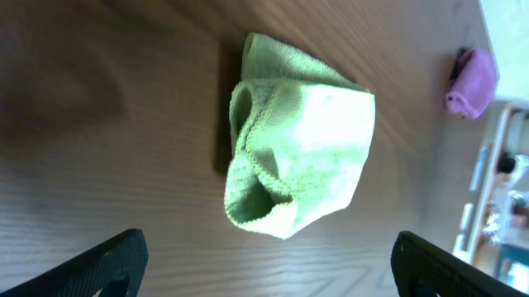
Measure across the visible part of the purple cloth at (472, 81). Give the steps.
Actual span ≈ 12.0 cm
Endpoints: (462, 114), (483, 51)
Apparent span = √((483 - 462)² + (114 - 51)²) = 66 px
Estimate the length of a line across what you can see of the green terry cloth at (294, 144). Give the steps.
Actual span ≈ 12.9 cm
Endpoints: (272, 234), (316, 59)
Apparent span = √((316 - 272)² + (234 - 59)²) = 180 px
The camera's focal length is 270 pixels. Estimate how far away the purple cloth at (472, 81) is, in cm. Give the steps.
Distance from the camera = focal length · actual span / apparent span = 270 · 12.0 / 66 = 49.1 cm
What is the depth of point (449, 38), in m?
0.461
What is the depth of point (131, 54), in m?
0.138
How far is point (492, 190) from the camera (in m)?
1.107
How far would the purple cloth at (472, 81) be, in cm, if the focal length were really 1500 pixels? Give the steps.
Distance from the camera = focal length · actual span / apparent span = 1500 · 12.0 / 66 = 272.7 cm
